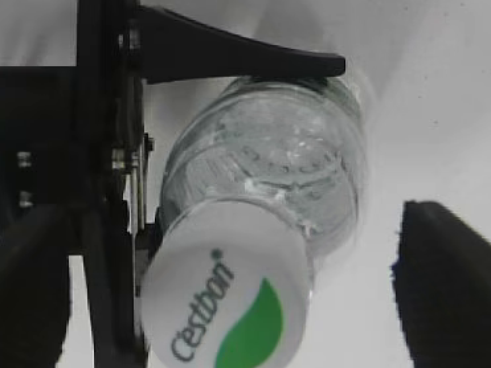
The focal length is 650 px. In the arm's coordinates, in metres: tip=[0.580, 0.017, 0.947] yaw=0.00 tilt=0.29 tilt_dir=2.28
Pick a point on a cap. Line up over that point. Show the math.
Cap: pixel (228, 314)
Spot straight below the gripper: (235, 252)
Error right in the image ~ 0.000 m
Error up in the image ~ -0.009 m
Image right, in the arm's axes = (cos(yaw), sin(yaw)) = (cos(0.00), sin(0.00)) = (1.000, 0.000)
Image up, in the arm's axes = (-sin(yaw), cos(yaw)) = (0.000, 1.000)
Move = error right * image right + error up * image up = 0.000 * (1.000, 0.000) + (-0.009) * (0.000, 1.000) = (0.000, -0.009) m
New position = tip + move = (0.580, 0.017) + (0.000, -0.009) = (0.580, 0.008) m
Length of the move = sqrt(0.000**2 + (-0.009)**2) = 0.009 m
Lined up to begin with (within 0.02 m)? 0.009 < 0.02, so yes
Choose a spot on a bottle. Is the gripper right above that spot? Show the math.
Bottle: pixel (271, 152)
Spot straight below the gripper: (235, 252)
Error right in the image ~ 0.000 m
Error up in the image ~ 0.005 m
Image right, in the arm's axes = (cos(yaw), sin(yaw)) = (cos(0.00), sin(0.00)) = (1.000, 0.000)
Image up, in the arm's axes = (-sin(yaw), cos(yaw)) = (0.000, 1.000)
Move = error right * image right + error up * image up = 0.000 * (1.000, 0.000) + 0.005 * (0.000, 1.000) = (0.000, 0.005) m
New position = tip + move = (0.580, 0.017) + (0.000, 0.005) = (0.580, 0.022) m
Length of the move = sqrt(0.000**2 + 0.005**2) = 0.005 m
Lined up (within 0.02 m)? 0.005 < 0.02, so yes
